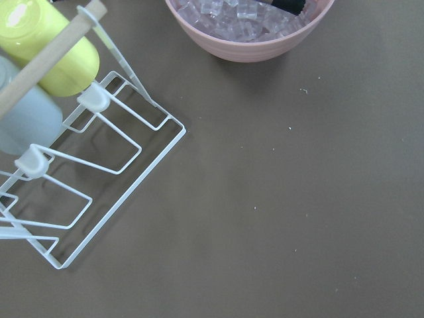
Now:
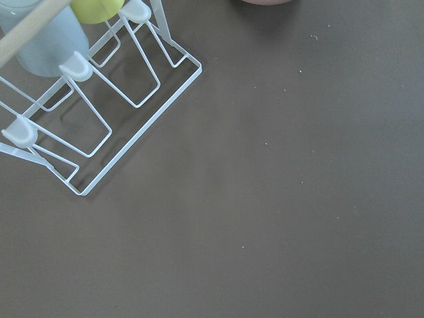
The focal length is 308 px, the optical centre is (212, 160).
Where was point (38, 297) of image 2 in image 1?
out of view
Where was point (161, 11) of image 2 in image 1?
[136, 79]
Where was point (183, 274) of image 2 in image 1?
out of view
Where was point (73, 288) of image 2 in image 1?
out of view
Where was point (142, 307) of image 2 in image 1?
out of view
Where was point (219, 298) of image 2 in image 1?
out of view
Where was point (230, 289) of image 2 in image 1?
out of view
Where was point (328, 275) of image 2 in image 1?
out of view
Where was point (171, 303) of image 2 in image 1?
out of view
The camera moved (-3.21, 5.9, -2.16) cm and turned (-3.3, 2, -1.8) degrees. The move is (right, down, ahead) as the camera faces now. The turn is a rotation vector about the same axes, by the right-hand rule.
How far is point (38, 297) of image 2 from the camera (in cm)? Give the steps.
Match in image 1: out of view, so can't triangulate
Estimated depth: about 36.7 cm
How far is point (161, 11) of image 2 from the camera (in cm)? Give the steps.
Match in image 1: (136, 79)
Lens distortion: small
Without the rotation = (136, 79) rotated by (3.3, -2, 1.8) degrees = (126, 56)
Shift in y = 56 - 11 = 45 px
Pixels from centre = 56 - 160 = -104 px
Depth = (focal length * move down - pixels from centre * move ahead) / shift = (308 * 5.9 - (-104) * (-2.16)) / 45 = (1817.2 - 224.64) / 45 = 1592.56 / 45 = 35.4 cm
